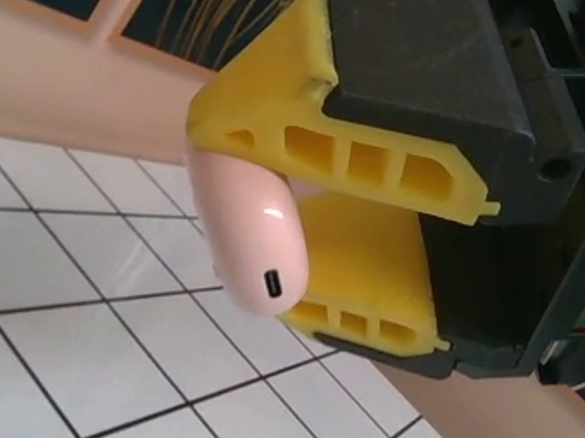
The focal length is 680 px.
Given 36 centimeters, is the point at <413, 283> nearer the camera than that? yes
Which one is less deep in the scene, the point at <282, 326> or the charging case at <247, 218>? charging case at <247, 218>
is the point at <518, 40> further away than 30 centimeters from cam no
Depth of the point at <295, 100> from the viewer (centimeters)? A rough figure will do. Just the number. 13
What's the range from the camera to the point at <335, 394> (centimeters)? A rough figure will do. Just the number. 60
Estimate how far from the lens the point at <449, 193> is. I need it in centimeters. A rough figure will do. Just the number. 13
